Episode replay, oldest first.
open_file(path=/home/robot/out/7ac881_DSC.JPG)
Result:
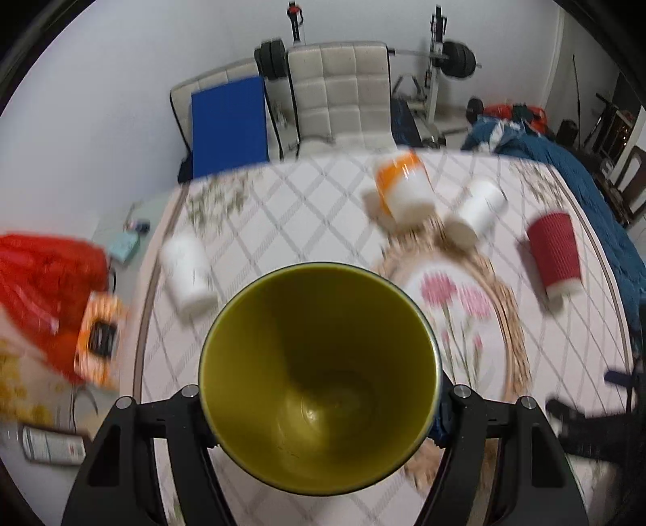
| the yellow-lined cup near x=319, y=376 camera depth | 0.127 m |
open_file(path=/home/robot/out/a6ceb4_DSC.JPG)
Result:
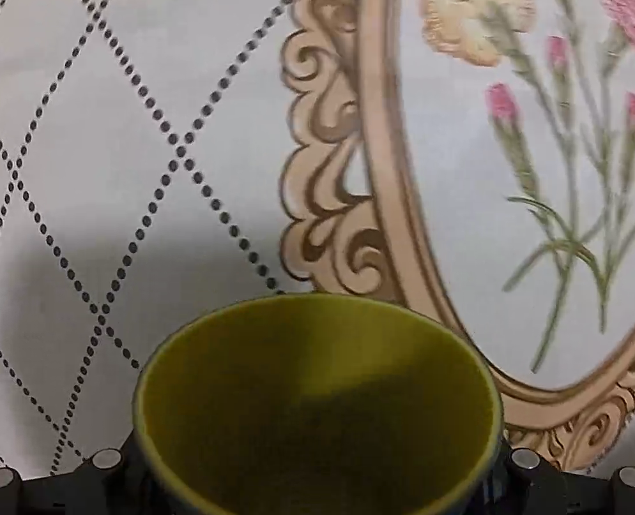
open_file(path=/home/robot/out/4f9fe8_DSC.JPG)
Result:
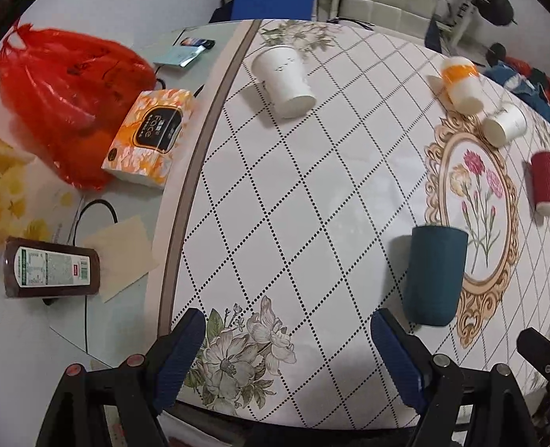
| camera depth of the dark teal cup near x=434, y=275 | 0.204 m |
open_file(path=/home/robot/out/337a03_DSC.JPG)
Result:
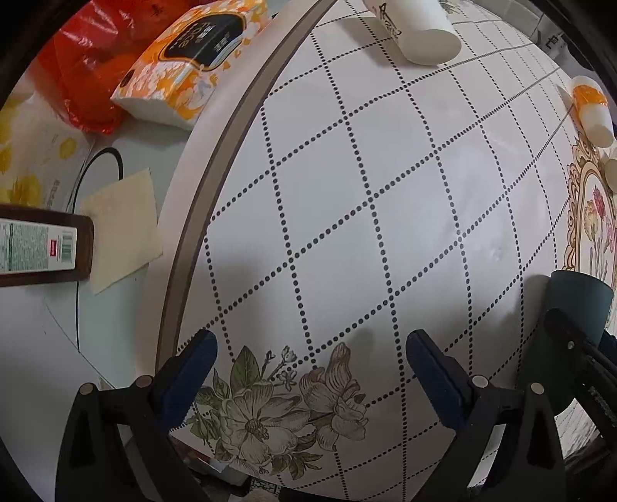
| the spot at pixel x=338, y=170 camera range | 0.144 m |
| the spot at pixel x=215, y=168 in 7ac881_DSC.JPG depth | 0.772 m |
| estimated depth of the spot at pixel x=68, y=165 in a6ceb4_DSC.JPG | 0.104 m |
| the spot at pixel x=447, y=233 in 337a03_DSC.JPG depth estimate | 0.137 m |
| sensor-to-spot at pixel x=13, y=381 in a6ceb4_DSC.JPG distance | 0.116 m |
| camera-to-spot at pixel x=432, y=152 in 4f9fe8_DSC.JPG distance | 0.286 m |
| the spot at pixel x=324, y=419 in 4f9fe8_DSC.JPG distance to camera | 0.228 m |
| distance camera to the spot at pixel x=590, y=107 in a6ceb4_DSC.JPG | 0.106 m |
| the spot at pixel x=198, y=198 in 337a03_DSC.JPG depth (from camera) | 0.154 m |
